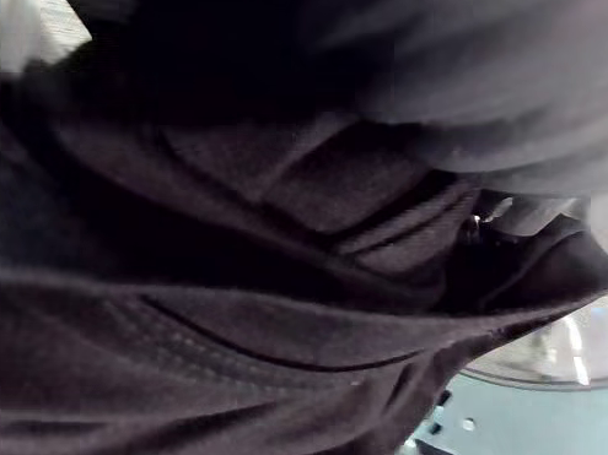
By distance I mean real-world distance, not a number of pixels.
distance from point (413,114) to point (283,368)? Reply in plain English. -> The straight-line distance between point (413,114) and point (283,368) is 0.052 m.
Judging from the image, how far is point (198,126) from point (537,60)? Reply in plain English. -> Measured in 3D, the distance from point (198,126) to point (537,60) is 0.054 m.
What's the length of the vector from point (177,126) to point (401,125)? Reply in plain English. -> The segment joining point (177,126) and point (401,125) has a length of 0.038 m.
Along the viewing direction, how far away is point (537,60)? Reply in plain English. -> Point (537,60) is at a depth of 0.054 m.
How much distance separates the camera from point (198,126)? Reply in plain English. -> From the lens, point (198,126) is about 0.062 m away.
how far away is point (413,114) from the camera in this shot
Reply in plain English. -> Point (413,114) is at a depth of 0.061 m.
